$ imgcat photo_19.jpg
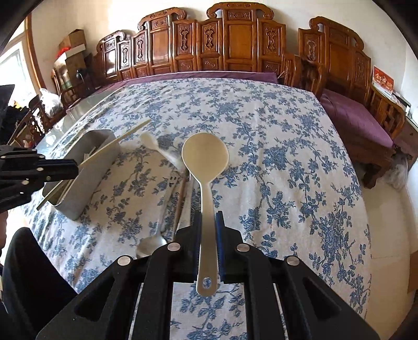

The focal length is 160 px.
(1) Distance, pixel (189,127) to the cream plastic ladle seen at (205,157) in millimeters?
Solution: 209
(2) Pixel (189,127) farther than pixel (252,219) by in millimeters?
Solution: 151
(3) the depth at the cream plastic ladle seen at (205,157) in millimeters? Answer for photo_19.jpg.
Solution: 179
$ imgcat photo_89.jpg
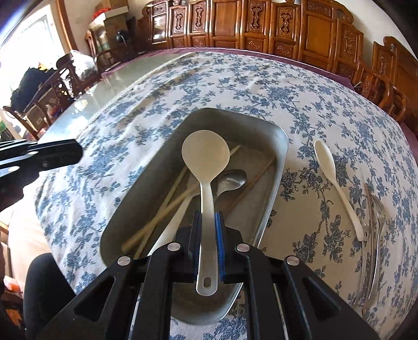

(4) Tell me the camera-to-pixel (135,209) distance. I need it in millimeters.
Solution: 149
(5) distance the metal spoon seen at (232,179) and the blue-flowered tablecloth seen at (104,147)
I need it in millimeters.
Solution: 245
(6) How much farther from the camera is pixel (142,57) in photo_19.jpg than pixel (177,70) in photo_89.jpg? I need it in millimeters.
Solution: 722
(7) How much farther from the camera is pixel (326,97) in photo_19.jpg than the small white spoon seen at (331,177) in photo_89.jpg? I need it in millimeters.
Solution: 495
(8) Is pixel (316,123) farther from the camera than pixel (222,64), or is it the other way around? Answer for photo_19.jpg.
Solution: pixel (222,64)
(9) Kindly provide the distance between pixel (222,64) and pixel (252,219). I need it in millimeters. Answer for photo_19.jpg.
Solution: 1271
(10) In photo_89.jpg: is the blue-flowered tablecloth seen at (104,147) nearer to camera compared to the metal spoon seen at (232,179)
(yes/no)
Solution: No
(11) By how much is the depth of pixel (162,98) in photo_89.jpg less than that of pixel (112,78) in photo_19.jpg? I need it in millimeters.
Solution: 1029
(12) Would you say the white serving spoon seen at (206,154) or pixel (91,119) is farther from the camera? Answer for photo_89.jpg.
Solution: pixel (91,119)
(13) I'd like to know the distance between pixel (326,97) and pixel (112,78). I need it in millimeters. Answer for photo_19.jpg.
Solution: 2055
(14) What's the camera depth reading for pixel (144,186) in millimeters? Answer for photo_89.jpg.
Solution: 153
